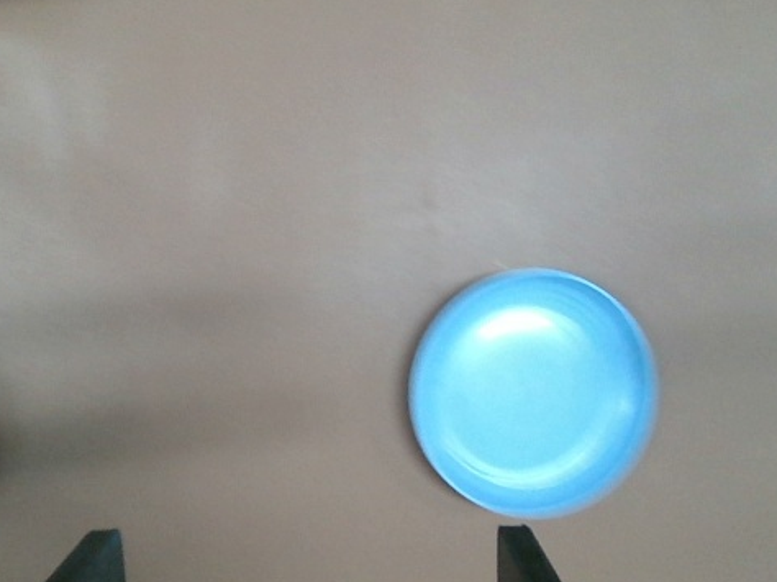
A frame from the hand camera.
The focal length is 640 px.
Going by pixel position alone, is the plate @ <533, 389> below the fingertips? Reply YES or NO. NO
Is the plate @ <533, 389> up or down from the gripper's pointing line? down
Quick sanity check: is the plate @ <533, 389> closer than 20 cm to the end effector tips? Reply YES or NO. NO
